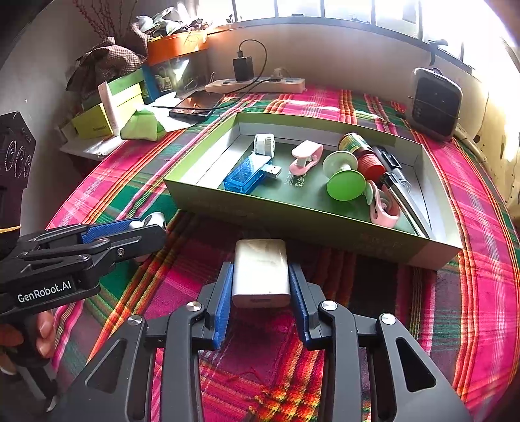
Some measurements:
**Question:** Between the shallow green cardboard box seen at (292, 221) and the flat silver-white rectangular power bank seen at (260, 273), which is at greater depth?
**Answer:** shallow green cardboard box

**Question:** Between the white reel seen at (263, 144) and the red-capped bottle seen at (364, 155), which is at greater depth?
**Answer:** white reel

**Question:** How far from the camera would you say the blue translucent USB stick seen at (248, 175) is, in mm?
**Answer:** 172

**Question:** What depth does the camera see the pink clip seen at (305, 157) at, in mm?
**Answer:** 168

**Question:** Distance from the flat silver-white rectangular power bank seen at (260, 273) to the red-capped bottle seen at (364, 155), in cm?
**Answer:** 14

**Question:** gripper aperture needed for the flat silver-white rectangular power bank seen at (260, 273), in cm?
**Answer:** 3

